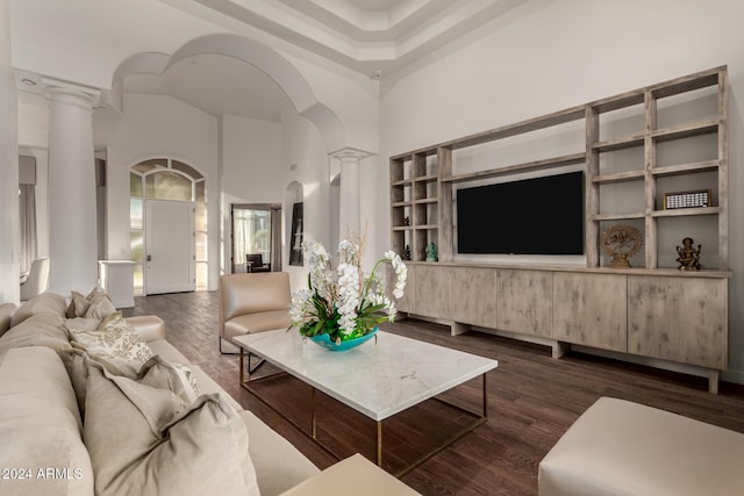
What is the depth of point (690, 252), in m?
2.875
